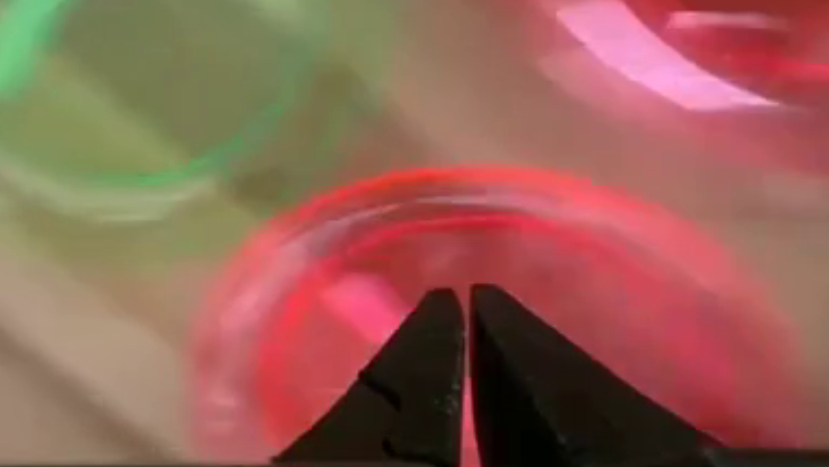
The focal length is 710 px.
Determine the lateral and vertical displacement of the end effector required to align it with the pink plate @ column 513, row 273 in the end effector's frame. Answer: 0.7 inches right and 1.0 inches down.
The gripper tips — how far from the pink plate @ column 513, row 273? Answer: Approx. 2.8 inches.
